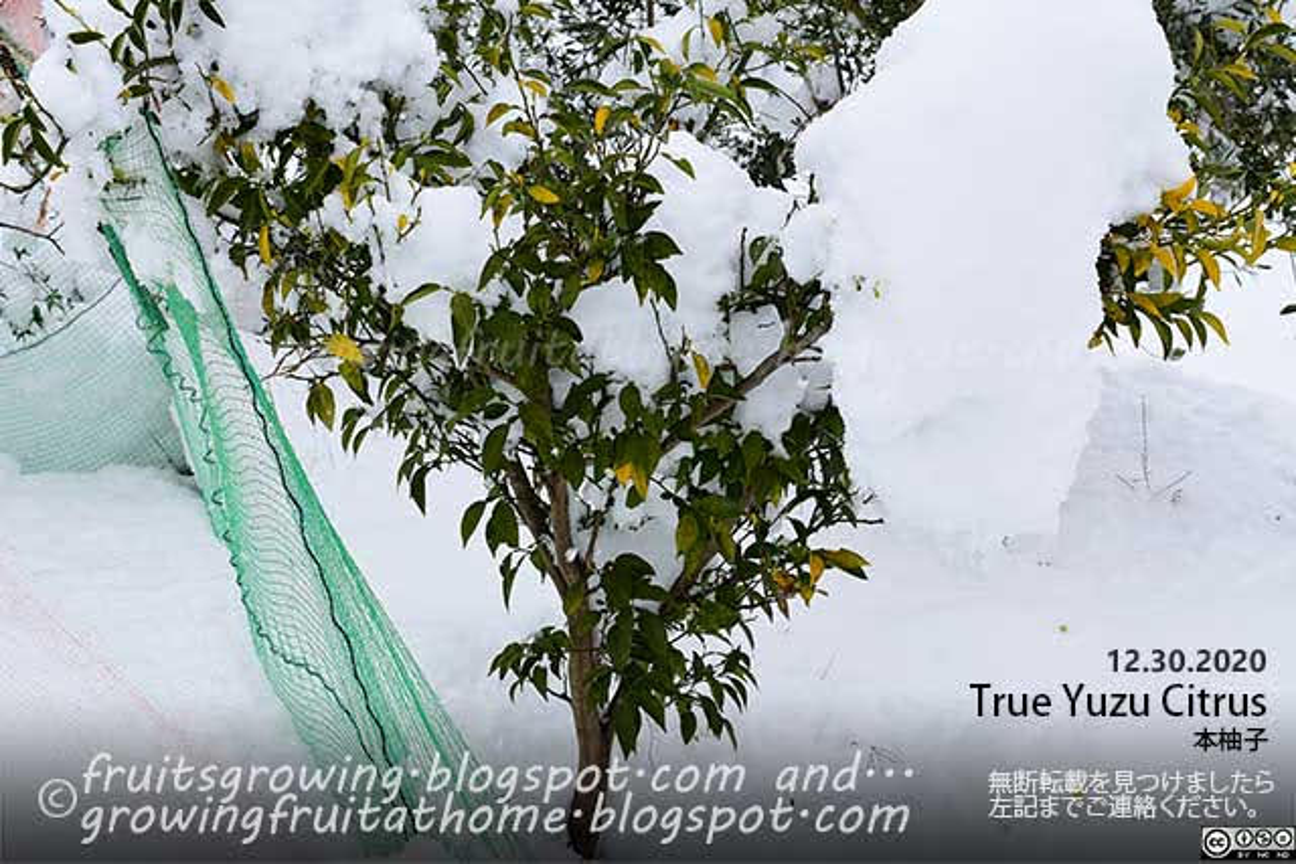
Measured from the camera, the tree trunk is 2.72 metres away.
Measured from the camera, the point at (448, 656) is 3.29 metres away.
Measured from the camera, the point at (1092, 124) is 2.01 metres away.
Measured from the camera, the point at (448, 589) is 3.62 metres away.
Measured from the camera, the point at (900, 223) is 2.01 metres away.
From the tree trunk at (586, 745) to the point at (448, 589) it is 0.95 metres.
